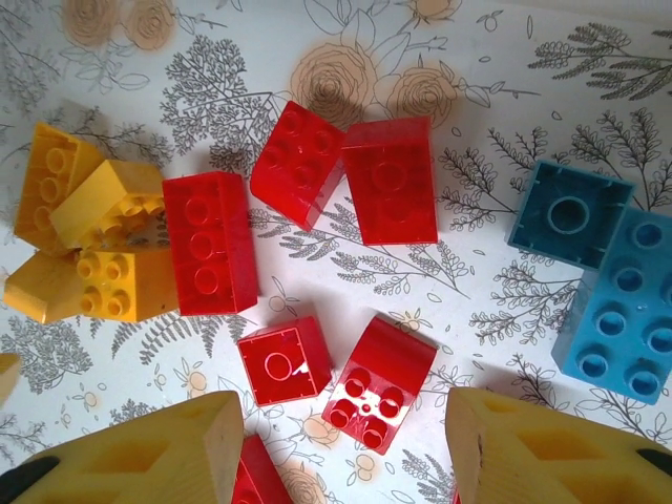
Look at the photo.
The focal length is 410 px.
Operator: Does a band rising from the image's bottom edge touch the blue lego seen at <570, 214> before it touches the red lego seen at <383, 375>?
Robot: no
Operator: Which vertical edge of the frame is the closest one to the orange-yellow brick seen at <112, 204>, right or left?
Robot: left
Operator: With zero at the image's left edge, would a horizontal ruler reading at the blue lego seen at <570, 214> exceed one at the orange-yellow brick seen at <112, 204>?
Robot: yes
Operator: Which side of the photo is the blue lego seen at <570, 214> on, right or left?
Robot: right
